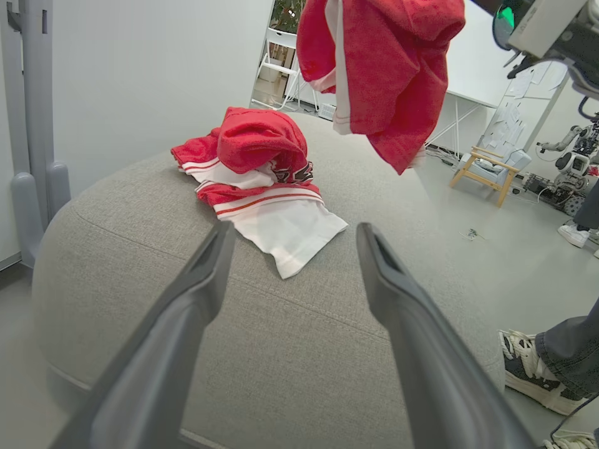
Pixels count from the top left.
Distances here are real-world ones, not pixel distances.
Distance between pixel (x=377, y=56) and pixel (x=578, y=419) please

95.8 centimetres

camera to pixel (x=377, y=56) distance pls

21.8 centimetres

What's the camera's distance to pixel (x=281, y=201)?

35.9 centimetres

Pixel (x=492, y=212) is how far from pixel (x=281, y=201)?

226.8 centimetres

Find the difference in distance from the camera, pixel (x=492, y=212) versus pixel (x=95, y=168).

151.2 centimetres

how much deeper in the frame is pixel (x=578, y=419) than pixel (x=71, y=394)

26.2 centimetres

